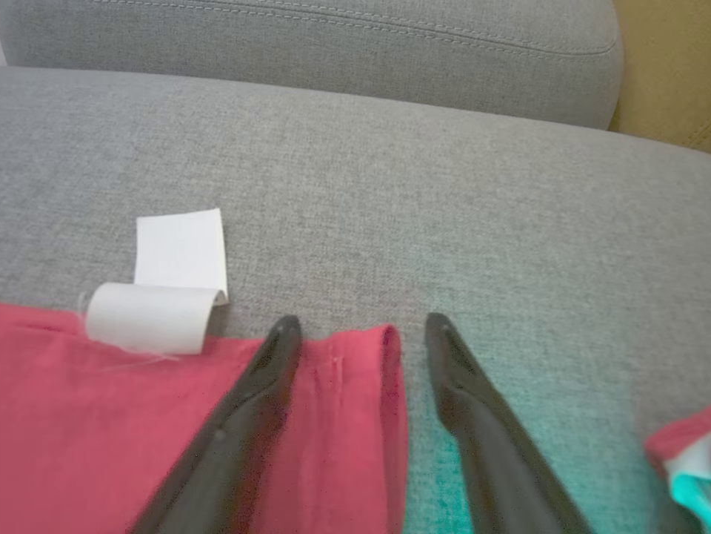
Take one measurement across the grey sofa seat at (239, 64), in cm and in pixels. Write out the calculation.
Real span: about 51.4 cm
Edges: (9, 64), (621, 64)
Apparent span = 621 - 9 = 612 px
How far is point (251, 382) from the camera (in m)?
0.08
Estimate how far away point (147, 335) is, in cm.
8.8
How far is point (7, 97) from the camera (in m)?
0.15
